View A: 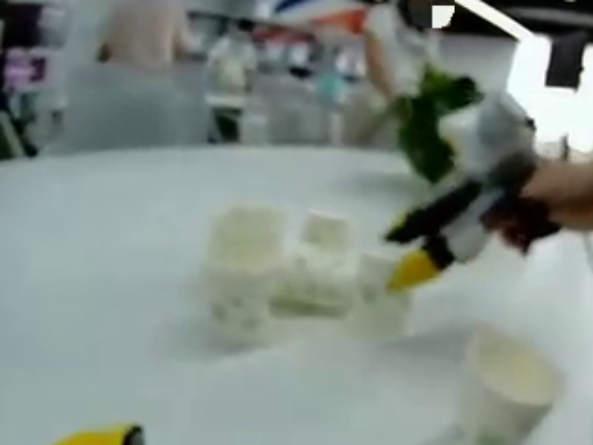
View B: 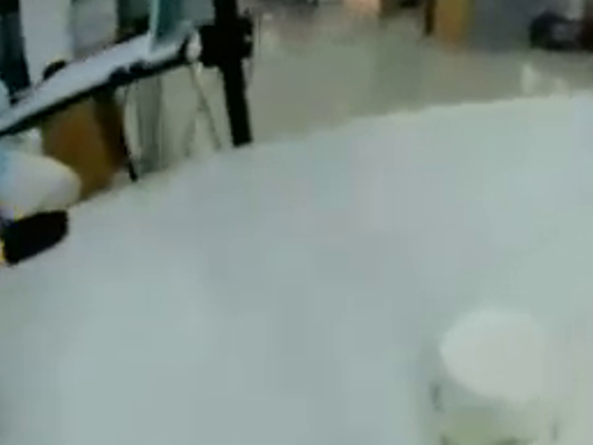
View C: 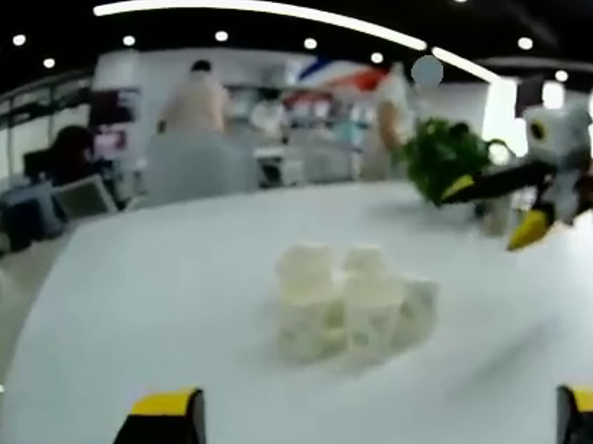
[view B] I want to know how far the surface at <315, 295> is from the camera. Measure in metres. 0.36 meters
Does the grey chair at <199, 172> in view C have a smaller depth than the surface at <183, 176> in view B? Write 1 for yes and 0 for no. 0
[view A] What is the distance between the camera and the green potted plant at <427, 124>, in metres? 0.80 meters
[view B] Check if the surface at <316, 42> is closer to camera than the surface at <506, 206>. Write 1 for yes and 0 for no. 0
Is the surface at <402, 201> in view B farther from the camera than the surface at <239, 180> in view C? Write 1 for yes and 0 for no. 0
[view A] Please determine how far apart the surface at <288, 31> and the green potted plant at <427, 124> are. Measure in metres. 4.77 meters
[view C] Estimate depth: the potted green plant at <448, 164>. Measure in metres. 0.73 meters
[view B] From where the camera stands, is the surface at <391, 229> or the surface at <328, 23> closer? The surface at <391, 229>
